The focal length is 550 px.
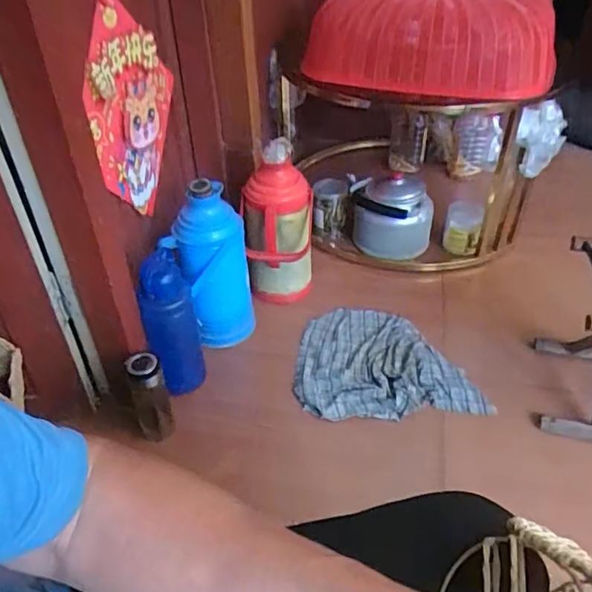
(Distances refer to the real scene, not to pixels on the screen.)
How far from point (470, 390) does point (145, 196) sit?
0.774 m

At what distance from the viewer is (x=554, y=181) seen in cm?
146.0

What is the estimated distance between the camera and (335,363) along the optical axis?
1.203 meters

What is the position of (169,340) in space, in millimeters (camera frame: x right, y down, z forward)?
(-241, 86, 1047)

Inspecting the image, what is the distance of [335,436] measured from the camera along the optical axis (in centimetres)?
107.7

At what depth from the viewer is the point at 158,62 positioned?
103.9cm

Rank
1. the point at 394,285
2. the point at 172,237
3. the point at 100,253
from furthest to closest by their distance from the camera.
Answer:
the point at 394,285 → the point at 172,237 → the point at 100,253

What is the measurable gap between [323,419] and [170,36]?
2.750 ft

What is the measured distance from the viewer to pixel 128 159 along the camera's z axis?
40.17 inches

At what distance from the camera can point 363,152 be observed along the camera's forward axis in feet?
6.026

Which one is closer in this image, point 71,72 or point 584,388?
point 71,72

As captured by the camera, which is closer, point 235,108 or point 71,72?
point 71,72

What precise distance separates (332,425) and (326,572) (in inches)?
31.37

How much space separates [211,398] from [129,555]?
32.67 inches

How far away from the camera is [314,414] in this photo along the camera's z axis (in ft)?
3.579

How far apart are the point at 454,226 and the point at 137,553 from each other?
4.280ft

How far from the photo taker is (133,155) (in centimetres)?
103.6

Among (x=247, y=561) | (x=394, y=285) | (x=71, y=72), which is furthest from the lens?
(x=394, y=285)

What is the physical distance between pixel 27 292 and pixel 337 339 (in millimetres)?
646

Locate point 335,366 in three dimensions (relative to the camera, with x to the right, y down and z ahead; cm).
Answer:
(8.6, 15.3, 119.5)

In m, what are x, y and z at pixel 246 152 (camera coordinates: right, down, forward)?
(-0.117, -0.339, 1.299)

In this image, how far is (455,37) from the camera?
1310 mm

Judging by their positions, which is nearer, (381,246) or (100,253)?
(100,253)
